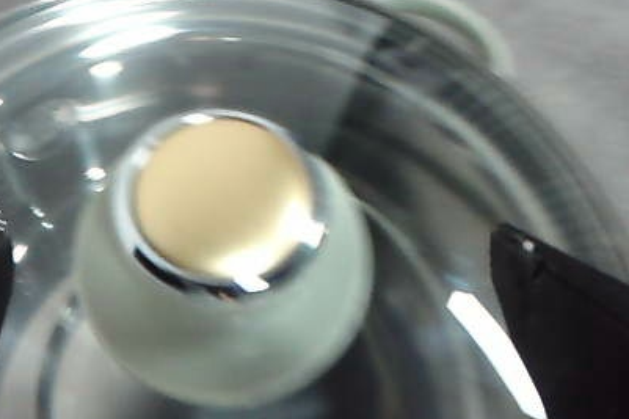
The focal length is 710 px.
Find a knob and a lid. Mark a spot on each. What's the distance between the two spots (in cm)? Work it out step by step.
Knob: pixel (226, 256), depth ~ 15.4 cm
Lid: pixel (24, 123), depth ~ 24.4 cm
Difference in the image plane ~ 7.7 cm
Depth difference = 24.4 - 15.4 = 9.0 cm
Straight-line distance = sqrt(difference in the image plane**2 + depth difference**2) = sqrt(7.7**2 + 9.0**2) = 11.8 cm
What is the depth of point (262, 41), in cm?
27.0
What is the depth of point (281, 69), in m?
0.27
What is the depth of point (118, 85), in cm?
26.2
